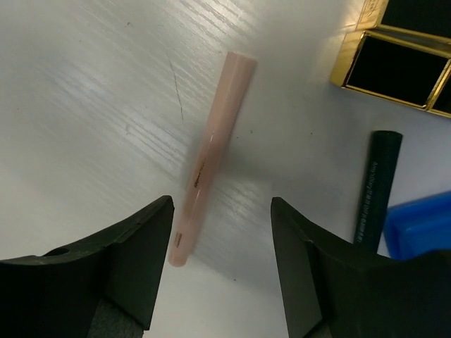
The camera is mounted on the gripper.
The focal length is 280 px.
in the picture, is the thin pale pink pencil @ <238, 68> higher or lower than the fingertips higher
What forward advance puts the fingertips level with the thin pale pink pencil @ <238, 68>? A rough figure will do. approx. 4 cm
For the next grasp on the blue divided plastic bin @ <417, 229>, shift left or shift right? right
